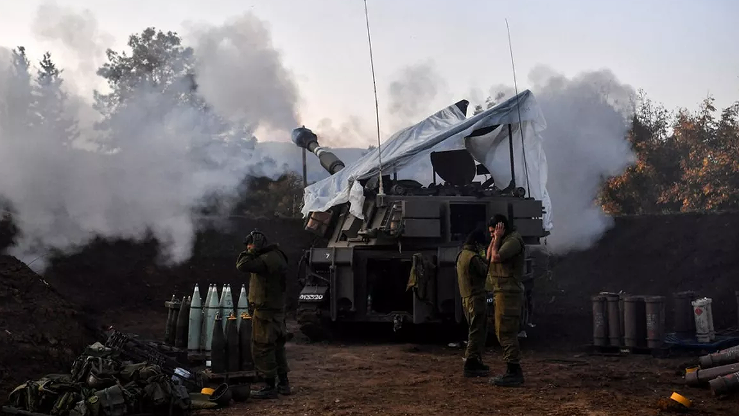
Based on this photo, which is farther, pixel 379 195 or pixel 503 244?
pixel 379 195

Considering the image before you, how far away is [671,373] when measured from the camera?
9.33m

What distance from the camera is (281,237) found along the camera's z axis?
19906 mm

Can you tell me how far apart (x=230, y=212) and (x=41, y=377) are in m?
12.7

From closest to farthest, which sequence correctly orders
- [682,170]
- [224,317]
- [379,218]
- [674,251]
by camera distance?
[224,317] → [379,218] → [674,251] → [682,170]

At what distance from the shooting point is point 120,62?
30.5 metres

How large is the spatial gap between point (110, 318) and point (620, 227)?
38.0 ft

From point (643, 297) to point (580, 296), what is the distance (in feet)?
19.6

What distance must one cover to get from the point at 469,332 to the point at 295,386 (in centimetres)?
217

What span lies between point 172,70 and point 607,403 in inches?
935

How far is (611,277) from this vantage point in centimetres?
1698

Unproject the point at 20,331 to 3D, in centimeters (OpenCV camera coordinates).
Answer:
(-384, 136, 834)

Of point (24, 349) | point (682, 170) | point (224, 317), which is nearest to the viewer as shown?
point (24, 349)

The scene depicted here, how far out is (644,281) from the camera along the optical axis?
53.4 ft

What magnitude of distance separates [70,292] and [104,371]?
951 cm

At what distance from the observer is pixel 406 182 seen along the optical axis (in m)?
13.6

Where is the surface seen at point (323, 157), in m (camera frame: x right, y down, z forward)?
(-0.95, -1.04, 15.71)

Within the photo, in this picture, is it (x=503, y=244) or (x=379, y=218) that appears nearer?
(x=503, y=244)

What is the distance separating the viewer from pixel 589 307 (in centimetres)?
1597

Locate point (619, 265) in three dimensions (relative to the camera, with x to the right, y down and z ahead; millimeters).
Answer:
(5657, 1291, 17078)

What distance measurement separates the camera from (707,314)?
10.9 m

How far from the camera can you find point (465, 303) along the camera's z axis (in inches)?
365

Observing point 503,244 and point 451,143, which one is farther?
point 451,143
